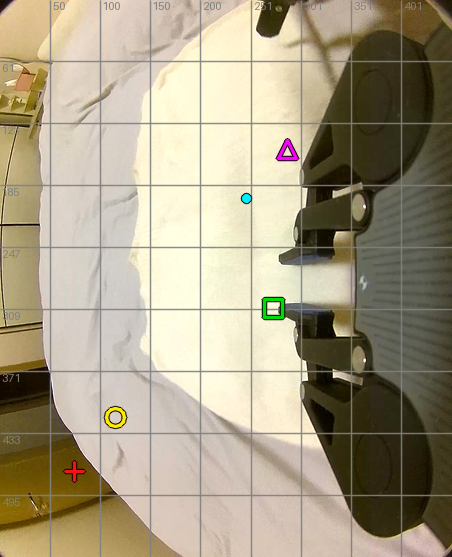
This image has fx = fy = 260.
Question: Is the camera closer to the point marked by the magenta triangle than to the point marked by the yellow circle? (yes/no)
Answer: yes

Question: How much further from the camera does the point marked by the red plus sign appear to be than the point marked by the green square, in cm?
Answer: 111.4 cm

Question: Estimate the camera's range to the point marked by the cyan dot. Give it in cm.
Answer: 18.3 cm

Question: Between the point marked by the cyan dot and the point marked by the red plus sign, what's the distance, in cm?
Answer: 216.2 cm

